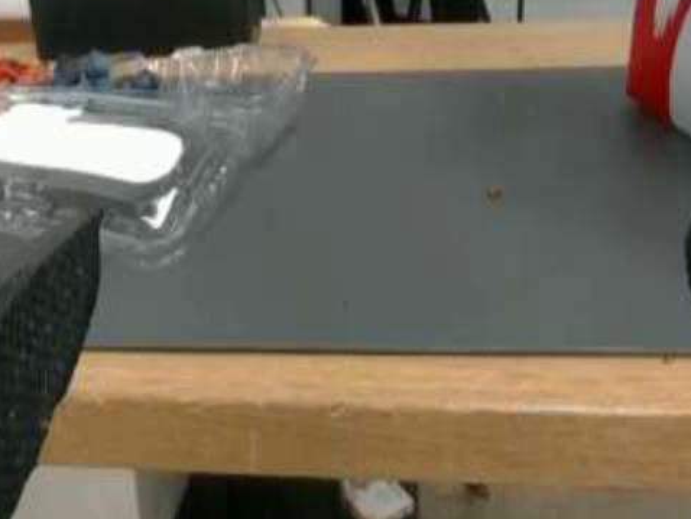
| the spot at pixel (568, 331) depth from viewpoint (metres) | 0.252 |
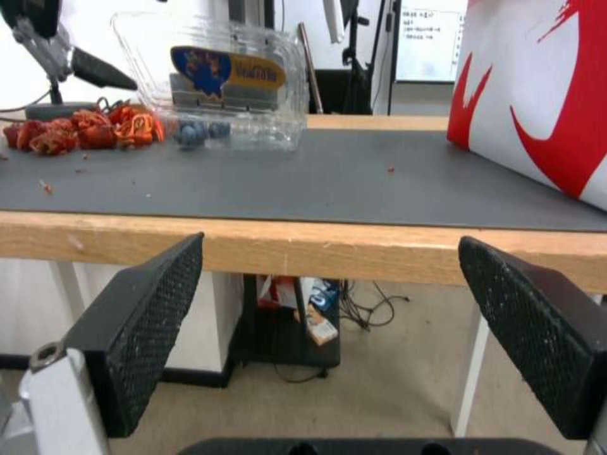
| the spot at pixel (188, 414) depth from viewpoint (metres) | 1.051 |
